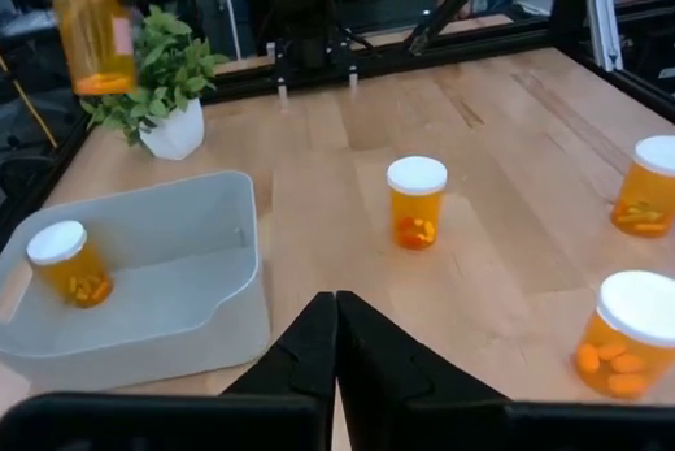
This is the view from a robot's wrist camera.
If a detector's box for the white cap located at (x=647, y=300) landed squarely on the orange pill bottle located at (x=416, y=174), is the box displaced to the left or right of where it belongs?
Left.
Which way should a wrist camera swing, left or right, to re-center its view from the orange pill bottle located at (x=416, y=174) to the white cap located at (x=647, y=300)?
Right.
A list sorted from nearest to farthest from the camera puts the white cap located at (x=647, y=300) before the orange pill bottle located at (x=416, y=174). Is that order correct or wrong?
Correct.
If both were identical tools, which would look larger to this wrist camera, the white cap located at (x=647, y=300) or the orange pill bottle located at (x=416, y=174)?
The white cap.
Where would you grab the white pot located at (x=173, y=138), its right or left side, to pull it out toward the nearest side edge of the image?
Left.
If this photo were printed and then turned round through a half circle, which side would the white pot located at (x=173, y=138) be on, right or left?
Right.
